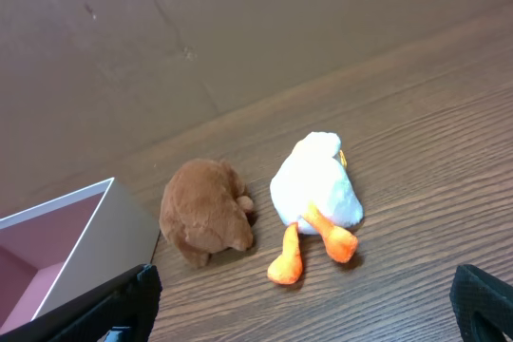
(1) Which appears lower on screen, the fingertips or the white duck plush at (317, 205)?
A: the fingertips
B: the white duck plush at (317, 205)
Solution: A
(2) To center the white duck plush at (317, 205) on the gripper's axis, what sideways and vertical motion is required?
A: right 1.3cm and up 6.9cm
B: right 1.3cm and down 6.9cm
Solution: B
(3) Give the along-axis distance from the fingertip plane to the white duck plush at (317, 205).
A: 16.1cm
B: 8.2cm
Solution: A
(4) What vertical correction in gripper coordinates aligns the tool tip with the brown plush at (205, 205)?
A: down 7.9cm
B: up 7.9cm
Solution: A
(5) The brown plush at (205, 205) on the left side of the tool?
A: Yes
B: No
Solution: A
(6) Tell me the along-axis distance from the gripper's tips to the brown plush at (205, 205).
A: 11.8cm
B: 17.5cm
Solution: B
